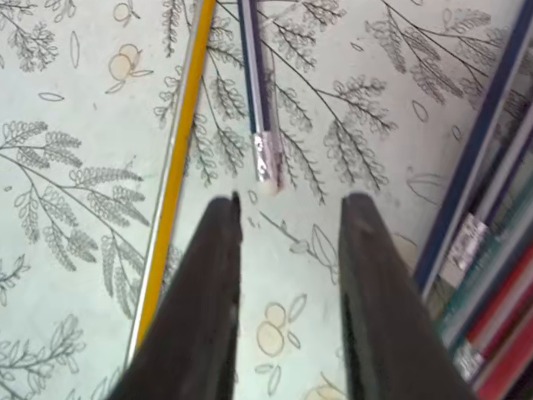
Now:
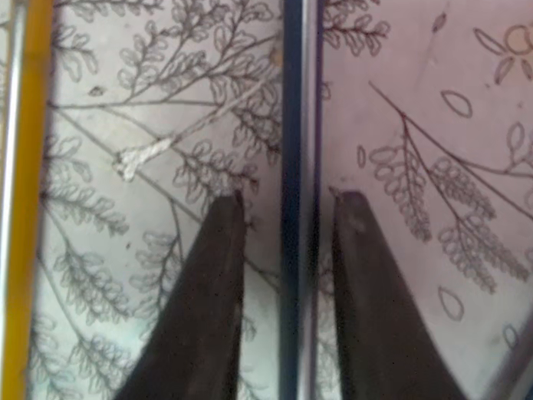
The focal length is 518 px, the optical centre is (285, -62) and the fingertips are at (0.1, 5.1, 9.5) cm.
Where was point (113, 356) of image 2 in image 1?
[234, 140]
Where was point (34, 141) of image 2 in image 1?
[207, 19]
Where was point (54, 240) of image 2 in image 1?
[211, 71]
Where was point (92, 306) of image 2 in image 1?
[226, 110]
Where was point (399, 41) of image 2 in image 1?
out of view
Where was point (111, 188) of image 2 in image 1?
[242, 43]
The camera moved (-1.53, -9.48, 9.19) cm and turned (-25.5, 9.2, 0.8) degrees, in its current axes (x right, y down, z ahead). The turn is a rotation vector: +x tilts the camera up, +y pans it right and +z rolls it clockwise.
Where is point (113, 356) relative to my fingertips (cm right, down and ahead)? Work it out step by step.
In image 1: (234, 140)
Lens distortion: small
Corrected for the turn = (234, 140) rotated by (25.5, -9.2, -0.8) degrees = (154, -97)
Parallax in y = -97 - 356 = -453 px
Pixels from centre = -97 - (-62) = -35 px
Depth = (focal length · move down - pixels from centre · move ahead) / parallax = (518 · (-9.48) - (-35) · 9.19) / (-453) = (-4910.64 - (-321.65)) / (-453) = -4588.99 / (-453) = 10.1 cm
Right of the camera ≈ -3.4 cm
Down from the camera ≈ 7.6 cm
From the fingertips = (right, down, depth) - fingertips = (-3.4, 7.6, 10.1) - (0.1, 5.1, 9.5) = (-3.5, 2.5, 0.6) cm
Between the fingers? no
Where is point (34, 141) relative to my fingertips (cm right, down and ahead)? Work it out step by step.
In image 1: (207, 19)
Lens distortion: small
Corrected for the turn = (207, 19) rotated by (25.5, -9.2, -0.8) degrees = (113, -217)
Parallax in y = -217 - 141 = -358 px
Pixels from centre = -217 - (-62) = -155 px
Depth = (focal length · move down - pixels from centre · move ahead) / parallax = (518 · (-9.48) - (-155) · 9.19) / (-358) = (-4910.64 - (-1424.45)) / (-358) = -3486.19 / (-358) = 9.7 cm
Right of the camera ≈ -4.7 cm
Down from the camera ≈ 3.6 cm
From the fingertips = (right, down, depth) - fingertips = (-4.7, 3.6, 9.7) - (0.1, 5.1, 9.5) = (-4.8, -1.5, 0.2) cm
Between the fingers? maybe
